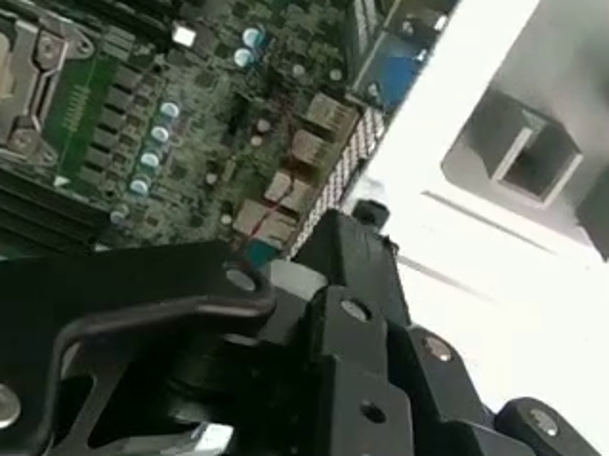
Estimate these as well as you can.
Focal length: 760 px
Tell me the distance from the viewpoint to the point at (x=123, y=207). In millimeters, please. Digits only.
369
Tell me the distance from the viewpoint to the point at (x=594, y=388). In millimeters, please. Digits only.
437
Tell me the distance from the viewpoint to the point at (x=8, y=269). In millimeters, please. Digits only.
92
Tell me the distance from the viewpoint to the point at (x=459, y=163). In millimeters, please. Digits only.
372
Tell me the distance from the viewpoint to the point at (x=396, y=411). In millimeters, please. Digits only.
97
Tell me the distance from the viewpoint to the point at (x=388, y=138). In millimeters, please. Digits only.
192
